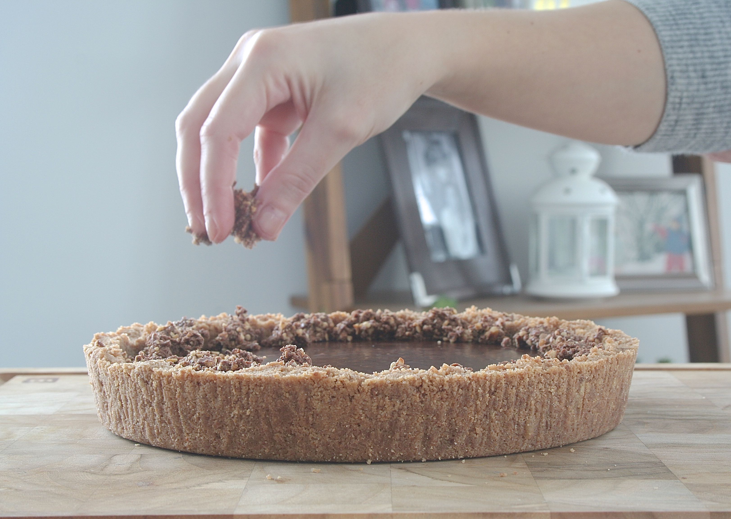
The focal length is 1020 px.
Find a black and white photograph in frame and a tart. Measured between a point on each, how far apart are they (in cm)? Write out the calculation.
Black and white photograph in frame: pixel (446, 205), depth ~ 94.7 cm
Tart: pixel (351, 403), depth ~ 49.0 cm
Offset across the image ~ 14.4 cm
Depth offset = 94.7 - 49.0 = 45.7 cm
Straight-line distance = sqrt(offset across the image**2 + depth offset**2) = sqrt(14.4**2 + 45.7**2) = 47.9 cm
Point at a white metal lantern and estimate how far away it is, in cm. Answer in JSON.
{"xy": [572, 229], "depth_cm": 96.4}
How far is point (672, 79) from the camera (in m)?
0.586
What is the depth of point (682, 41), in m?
0.585
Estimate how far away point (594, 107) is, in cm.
59.1
